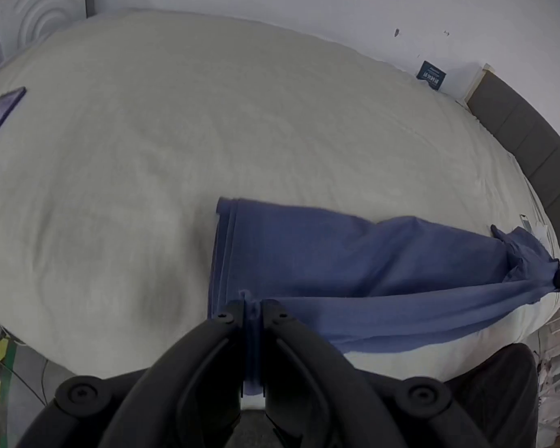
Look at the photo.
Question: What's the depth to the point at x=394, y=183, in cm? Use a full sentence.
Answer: Measured from the camera, the point at x=394, y=183 is 29.3cm away.

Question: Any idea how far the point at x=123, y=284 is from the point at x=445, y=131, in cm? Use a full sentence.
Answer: The direct distance between the point at x=123, y=284 and the point at x=445, y=131 works out to 74.8cm.

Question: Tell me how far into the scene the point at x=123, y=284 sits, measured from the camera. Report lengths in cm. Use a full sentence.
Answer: The z-distance from the camera to the point at x=123, y=284 is 14.8cm.

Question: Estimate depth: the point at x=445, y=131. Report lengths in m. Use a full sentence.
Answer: The estimated depth of the point at x=445, y=131 from the camera is 0.506m.

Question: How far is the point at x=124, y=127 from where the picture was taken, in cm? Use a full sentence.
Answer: From the lens, the point at x=124, y=127 is about 21.4cm away.

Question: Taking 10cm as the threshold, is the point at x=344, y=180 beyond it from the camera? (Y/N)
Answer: Y

